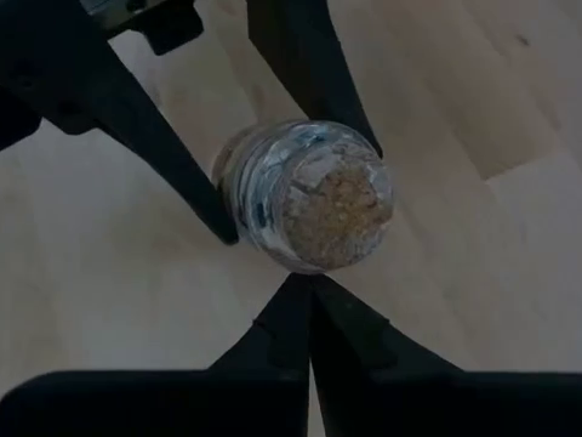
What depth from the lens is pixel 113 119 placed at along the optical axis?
4.15 inches

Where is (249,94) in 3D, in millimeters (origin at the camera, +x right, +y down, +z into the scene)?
(-23, -68, 213)

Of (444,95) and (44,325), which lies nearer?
(44,325)

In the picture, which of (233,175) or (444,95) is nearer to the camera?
(233,175)

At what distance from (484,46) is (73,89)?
0.204 m

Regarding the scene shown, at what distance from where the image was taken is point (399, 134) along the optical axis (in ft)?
0.664

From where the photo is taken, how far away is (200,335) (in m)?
0.179

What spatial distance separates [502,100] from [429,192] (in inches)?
2.52

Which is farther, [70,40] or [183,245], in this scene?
[183,245]

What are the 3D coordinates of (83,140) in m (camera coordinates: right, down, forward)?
(-0.115, -0.043, 0.210)

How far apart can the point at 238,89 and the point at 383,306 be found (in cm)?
13.6

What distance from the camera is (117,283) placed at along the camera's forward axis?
188mm

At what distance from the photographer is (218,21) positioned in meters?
0.228

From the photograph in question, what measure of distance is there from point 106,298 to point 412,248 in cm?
14.9

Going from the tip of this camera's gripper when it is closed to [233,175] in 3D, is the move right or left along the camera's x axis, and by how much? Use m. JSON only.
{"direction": "left", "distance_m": 0.022}

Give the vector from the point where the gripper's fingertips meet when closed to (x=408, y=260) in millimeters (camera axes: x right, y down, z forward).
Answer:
(50, 0, 75)

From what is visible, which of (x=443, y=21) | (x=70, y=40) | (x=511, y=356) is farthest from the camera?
(x=443, y=21)

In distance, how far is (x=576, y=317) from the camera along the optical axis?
0.175 meters

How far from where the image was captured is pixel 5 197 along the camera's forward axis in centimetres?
20.3

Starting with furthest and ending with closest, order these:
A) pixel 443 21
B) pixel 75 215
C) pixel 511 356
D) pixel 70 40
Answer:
pixel 443 21 > pixel 75 215 > pixel 511 356 > pixel 70 40

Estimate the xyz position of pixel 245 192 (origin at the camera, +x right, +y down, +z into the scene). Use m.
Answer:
(-0.013, -0.007, 0.108)

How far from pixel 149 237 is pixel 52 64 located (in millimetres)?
108

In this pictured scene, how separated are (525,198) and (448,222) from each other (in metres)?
0.039

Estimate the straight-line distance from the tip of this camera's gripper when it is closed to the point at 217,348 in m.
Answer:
0.088

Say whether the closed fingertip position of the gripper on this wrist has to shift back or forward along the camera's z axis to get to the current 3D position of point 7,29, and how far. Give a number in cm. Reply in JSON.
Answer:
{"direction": "back", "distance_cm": 2.0}

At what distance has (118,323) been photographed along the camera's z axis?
0.598 ft

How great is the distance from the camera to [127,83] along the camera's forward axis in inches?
4.15
